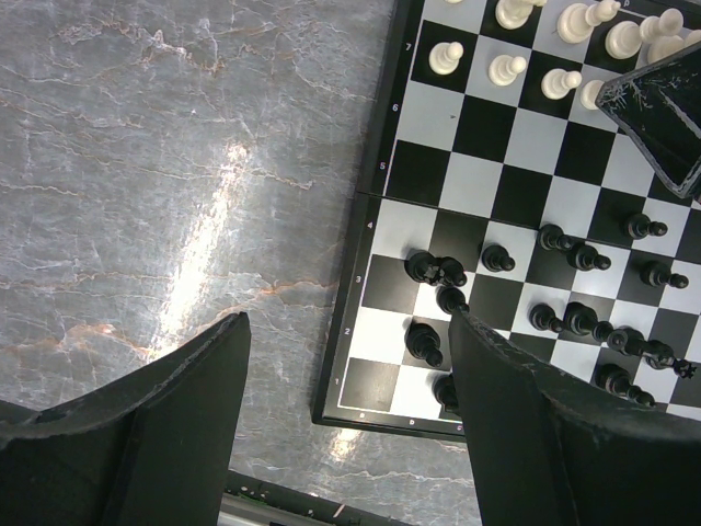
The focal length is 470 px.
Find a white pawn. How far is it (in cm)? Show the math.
Position in the image: (558, 81)
Endpoints: (541, 83), (579, 83)
Size in pixels = 579 − 541 = 38 px
Physical size ≈ 2.0 cm
Distance from the camera = focal length × physical size / size in pixels = 470 × 2.0 / 38 = 24.7 cm
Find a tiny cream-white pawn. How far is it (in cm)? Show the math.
Position in the image: (506, 66)
Endpoints: (491, 81), (518, 56)
Size in pixels = √((518 − 491)² + (81 − 56)²) = 37 px
Physical size ≈ 2.0 cm
Distance from the camera = focal length × physical size / size in pixels = 470 × 2.0 / 37 = 25.4 cm
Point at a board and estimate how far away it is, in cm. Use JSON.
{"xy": [493, 161], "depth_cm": 26.9}
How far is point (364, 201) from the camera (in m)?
0.27
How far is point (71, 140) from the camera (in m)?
0.25
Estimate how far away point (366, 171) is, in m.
0.26
